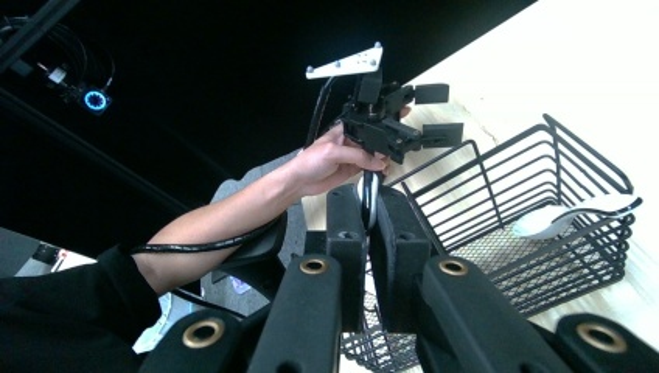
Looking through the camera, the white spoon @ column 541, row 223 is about 263 mm away.
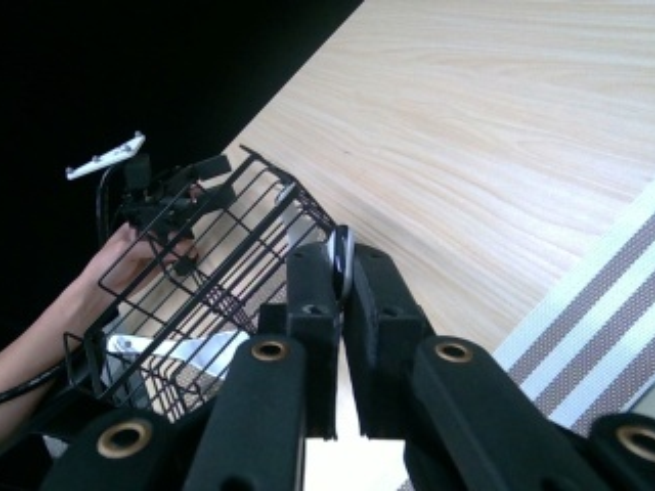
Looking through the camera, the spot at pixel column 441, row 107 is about 464 mm away.
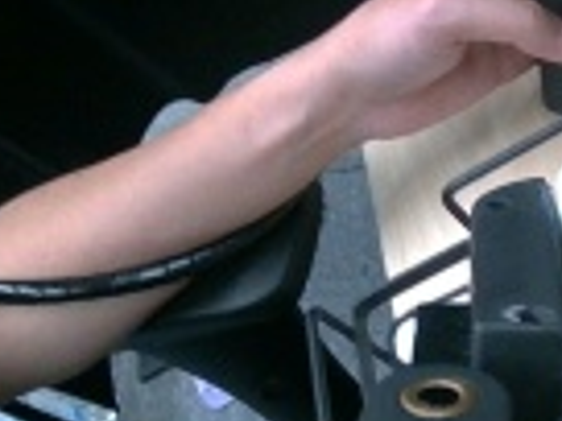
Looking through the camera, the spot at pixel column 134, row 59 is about 1429 mm away.
